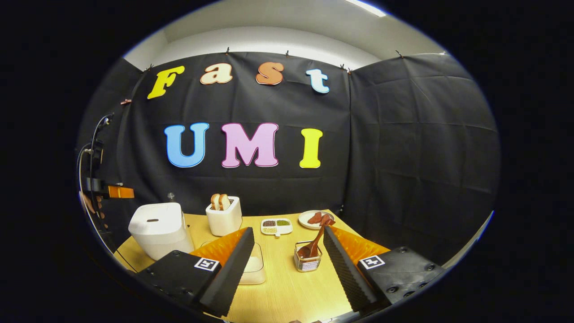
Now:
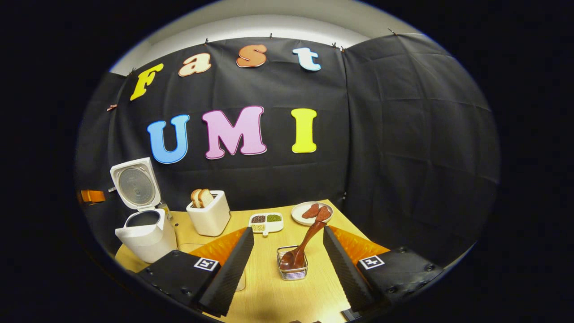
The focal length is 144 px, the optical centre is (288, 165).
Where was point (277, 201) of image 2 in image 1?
[284, 209]
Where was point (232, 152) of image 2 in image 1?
[247, 163]
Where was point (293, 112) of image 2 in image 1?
[303, 131]
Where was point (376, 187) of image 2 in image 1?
[371, 199]
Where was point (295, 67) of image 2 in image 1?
[307, 88]
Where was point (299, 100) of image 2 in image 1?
[309, 120]
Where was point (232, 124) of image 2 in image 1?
[249, 138]
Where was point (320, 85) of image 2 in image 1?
[327, 107]
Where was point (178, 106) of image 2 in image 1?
[198, 114]
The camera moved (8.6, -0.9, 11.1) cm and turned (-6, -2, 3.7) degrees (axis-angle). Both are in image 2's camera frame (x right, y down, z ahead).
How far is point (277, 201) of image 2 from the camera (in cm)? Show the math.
Match in image 1: (284, 209)
Lens distortion: too large to triangulate
Depth by eye ~ 90.6 cm
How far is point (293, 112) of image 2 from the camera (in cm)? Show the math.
Match in image 1: (303, 131)
Lens distortion: too large to triangulate
Depth by eye ~ 84.2 cm
